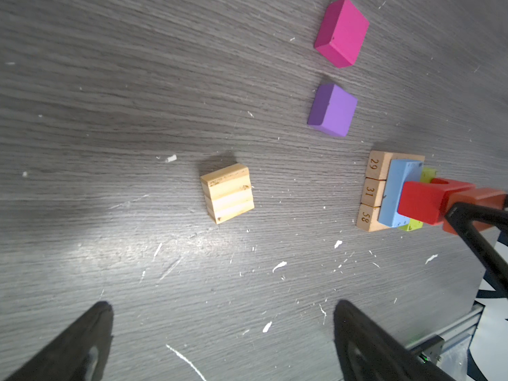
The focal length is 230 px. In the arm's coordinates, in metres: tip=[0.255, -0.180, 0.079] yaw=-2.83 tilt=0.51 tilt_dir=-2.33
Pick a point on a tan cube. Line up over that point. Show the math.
Tan cube: pixel (226, 192)
Spot straight below the gripper: (172, 241)
Offset right in the picture: about 0.034 m
Offset up in the picture: about 0.032 m
Picture right, in the arm's axes = (cos(yaw), sin(yaw)) = (cos(-2.83), sin(-2.83)) = (-0.952, -0.307)
Picture up, in the arm's axes = (-sin(yaw), cos(yaw)) = (0.307, -0.952)
Move = offset right * picture right + offset up * picture up = 0.034 * (-0.952, -0.307) + 0.032 * (0.307, -0.952) = (-0.023, -0.041) m
New position = tip + move = (0.255, -0.180) + (-0.023, -0.041) = (0.232, -0.221) m
Distance to move = sqrt((-0.023)^2 + (-0.041)^2) = 0.047 m
Lined up already (within 0.02 m)? 0.047 >= 0.02, so no
